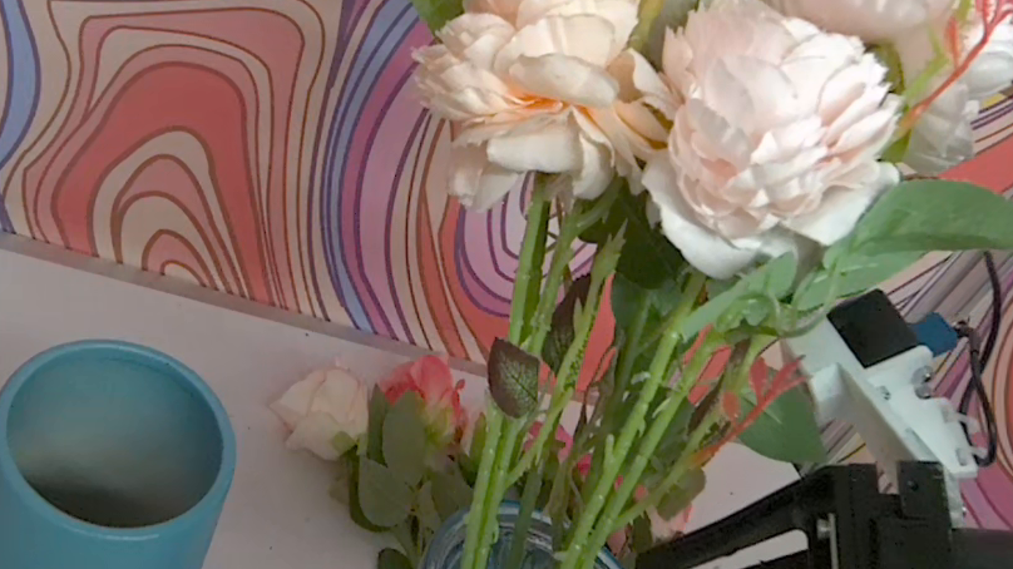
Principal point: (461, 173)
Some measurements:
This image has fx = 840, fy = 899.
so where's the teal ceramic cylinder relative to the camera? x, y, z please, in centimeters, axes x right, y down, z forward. (-13.1, 10.1, 28.9)
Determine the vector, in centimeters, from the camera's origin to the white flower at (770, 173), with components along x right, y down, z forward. (6.7, 0.1, 19.0)
